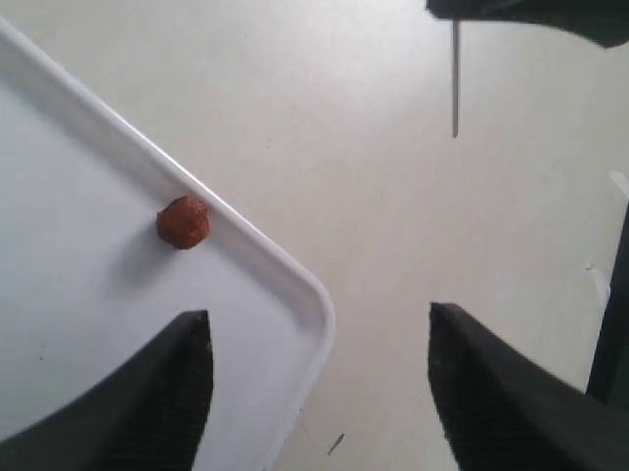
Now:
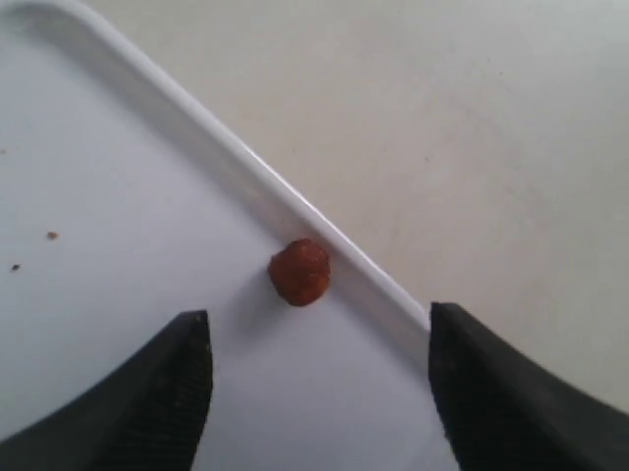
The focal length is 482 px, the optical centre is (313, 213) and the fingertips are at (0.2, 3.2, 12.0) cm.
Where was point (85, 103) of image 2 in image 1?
out of view
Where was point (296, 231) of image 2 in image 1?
[176, 191]
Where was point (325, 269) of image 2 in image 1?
[206, 218]
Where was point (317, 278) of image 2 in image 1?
[201, 225]
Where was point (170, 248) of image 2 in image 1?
[59, 211]
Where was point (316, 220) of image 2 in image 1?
[193, 183]
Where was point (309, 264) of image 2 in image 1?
[195, 211]
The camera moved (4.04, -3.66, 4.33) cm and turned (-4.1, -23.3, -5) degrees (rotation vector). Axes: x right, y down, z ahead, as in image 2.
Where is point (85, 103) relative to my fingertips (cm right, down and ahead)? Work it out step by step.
Same point in image 1: out of view, so can't triangulate
Depth: about 19.0 cm
Right of the camera = (x - centre x) * depth / focal length = (85 - 313) * 19.0 / 482 = -9.0 cm
Down from the camera = (y - centre y) * depth / focal length = (103 - 213) * 19.0 / 482 = -4.3 cm
From the fingertips = (right, down, depth) - fingertips = (-9.0, -4.3, 19.0) - (0.2, 3.2, 12.0) = (-9.2, -7.5, 7.0) cm
Between the fingers? no
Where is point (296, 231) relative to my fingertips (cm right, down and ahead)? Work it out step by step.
Same point in image 1: (176, 191)
Lens distortion: small
Corrected for the turn = (176, 191) rotated by (4.1, 23.3, 5) degrees = (379, 154)
Shift in x = 379 - 296 = 83 px
Pixels from centre = 379 - 313 = 66 px
Depth = (focal length * move right - pixels from centre * move ahead) / shift = (482 * 4.04 - 66 * 4.33) / 83 = (1947.28 - 285.78) / 83 = 1661.5 / 83 = 20.0 cm
Right of the camera = (x - centre x) * depth / focal length = (296 - 313) * 20.0 / 482 = -0.7 cm
Down from the camera = (y - centre y) * depth / focal length = (231 - 213) * 20.0 / 482 = 0.7 cm
From the fingertips = (right, down, depth) - fingertips = (-0.7, 0.7, 20.0) - (0.2, 3.2, 12.0) = (-0.9, -2.5, 8.0) cm
Between the fingers? no
